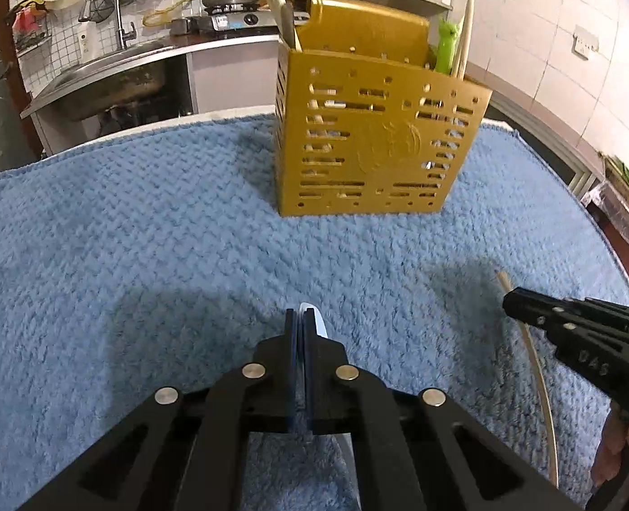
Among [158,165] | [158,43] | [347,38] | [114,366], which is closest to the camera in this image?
[114,366]

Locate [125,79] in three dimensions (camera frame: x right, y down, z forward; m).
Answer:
(-0.628, -0.595, 0.634)

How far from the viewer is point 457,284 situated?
0.650 feet

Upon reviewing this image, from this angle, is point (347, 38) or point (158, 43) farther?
point (158, 43)

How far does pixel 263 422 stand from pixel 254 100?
1177 millimetres

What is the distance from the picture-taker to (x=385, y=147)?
180mm

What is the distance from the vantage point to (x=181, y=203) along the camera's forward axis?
213 mm

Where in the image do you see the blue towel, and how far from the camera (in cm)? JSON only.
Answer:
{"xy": [141, 242], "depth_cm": 18.5}

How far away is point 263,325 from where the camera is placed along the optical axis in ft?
0.53

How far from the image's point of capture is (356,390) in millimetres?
71

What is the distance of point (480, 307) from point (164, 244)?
24.7 centimetres

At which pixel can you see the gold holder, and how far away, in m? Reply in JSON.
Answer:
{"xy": [370, 142], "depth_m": 0.175}

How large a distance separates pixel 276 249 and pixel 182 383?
0.364ft

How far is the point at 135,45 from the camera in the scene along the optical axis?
76.9 cm

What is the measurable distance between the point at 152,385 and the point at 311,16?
271 millimetres

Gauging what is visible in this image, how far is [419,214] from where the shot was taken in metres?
0.24

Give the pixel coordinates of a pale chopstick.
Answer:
(543,381)

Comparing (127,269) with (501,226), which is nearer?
(127,269)

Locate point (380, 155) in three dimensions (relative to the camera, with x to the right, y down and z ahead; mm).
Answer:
(47, -70, 185)

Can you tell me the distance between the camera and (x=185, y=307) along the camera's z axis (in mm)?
161
